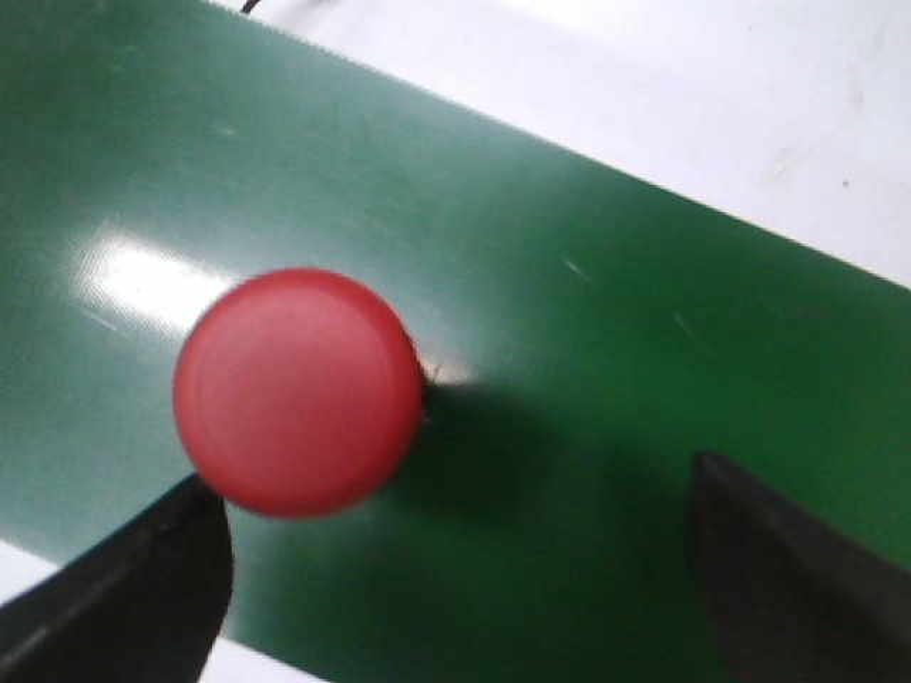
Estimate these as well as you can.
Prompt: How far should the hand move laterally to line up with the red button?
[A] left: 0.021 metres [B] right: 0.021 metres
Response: A

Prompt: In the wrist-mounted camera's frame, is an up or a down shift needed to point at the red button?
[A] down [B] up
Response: B

